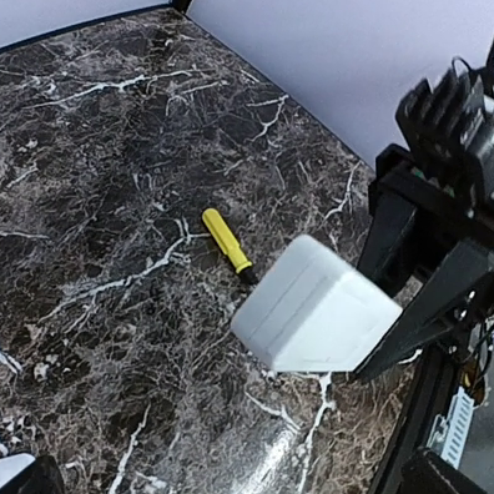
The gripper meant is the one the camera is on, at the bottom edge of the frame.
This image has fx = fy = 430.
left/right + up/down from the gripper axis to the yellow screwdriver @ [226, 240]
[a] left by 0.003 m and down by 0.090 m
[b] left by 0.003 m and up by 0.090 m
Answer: a
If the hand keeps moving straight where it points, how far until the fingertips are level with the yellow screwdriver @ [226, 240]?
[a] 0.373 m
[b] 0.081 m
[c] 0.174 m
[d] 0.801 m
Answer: a
